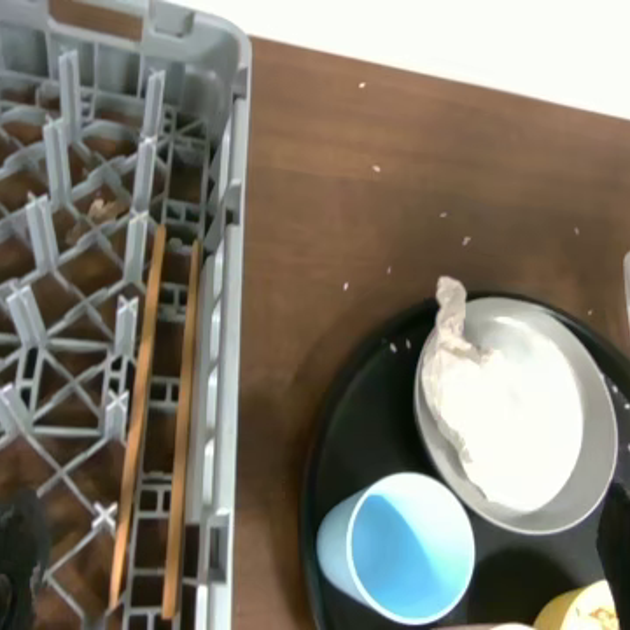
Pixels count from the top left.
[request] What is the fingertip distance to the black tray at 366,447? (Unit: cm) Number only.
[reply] 32.5
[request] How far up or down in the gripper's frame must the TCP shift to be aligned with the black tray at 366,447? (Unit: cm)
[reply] down 19.5
